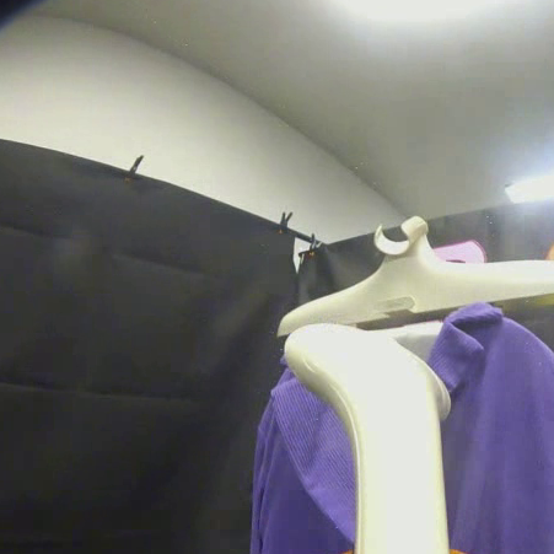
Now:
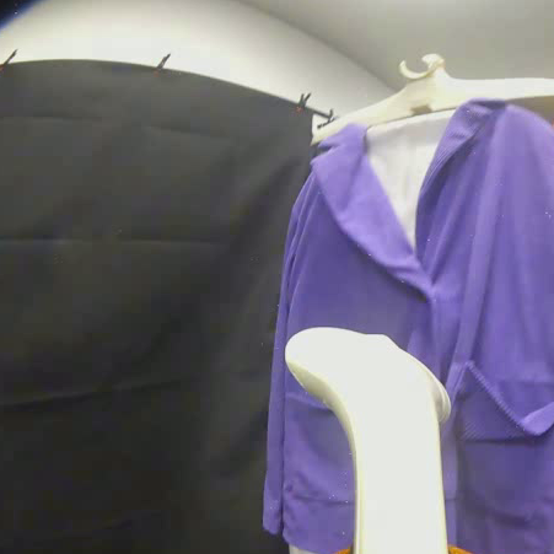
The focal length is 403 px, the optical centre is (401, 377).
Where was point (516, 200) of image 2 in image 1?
[508, 474]
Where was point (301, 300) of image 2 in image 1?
[274, 540]
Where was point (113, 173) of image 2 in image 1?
[85, 311]
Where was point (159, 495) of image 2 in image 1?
out of view
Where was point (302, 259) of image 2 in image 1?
[272, 496]
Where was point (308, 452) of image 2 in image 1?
out of view
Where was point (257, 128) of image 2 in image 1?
[234, 260]
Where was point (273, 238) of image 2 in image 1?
[253, 388]
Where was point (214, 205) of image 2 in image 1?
[191, 352]
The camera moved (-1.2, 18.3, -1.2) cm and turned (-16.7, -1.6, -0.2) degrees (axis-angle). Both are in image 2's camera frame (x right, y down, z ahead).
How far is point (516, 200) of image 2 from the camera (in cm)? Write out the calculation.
In image 1: (508, 474)
Lens distortion: too large to triangulate
Depth ≈ 32.4 cm
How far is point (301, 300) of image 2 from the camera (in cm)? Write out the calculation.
In image 1: (274, 540)
Lens distortion: too large to triangulate
Depth ≈ 44.4 cm
